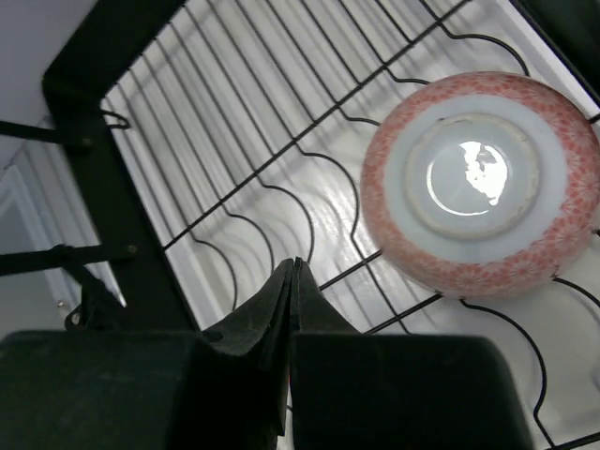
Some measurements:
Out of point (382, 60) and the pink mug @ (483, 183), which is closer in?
pink mug @ (483, 183)
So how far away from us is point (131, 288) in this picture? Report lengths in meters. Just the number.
0.250
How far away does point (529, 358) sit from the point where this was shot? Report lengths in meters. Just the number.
0.194
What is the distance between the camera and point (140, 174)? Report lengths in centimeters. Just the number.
32.0
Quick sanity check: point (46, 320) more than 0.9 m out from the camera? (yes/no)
No
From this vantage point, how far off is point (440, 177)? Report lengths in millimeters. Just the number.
150
